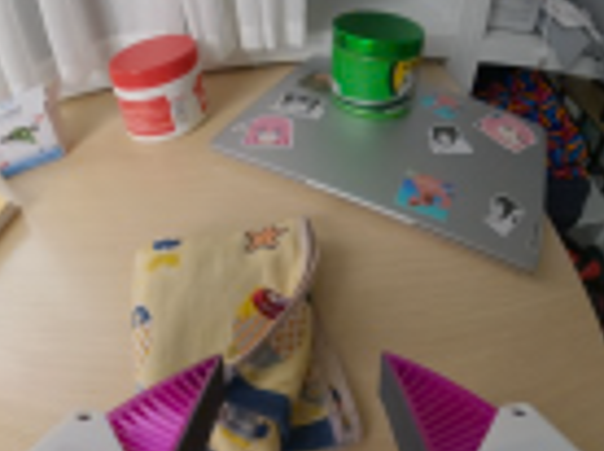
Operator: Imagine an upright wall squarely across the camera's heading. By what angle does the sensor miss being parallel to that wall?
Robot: 50°
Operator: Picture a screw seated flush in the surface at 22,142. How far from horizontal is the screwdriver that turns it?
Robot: 5°
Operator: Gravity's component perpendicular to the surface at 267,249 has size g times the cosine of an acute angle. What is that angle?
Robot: 7°
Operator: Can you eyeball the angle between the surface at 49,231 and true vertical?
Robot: 90°
